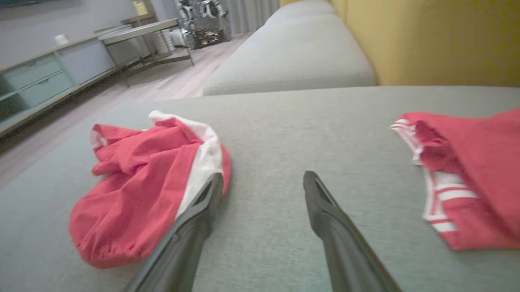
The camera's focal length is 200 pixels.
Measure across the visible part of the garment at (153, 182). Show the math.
Actual size: about 18.1 cm
Edges: (133, 262), (170, 115)
Size in pixels = sqrt((170 - 133)^2 + (262 - 115)^2) = 152 px
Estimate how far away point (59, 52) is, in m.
1.71
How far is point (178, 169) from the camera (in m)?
0.20
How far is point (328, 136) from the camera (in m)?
0.28
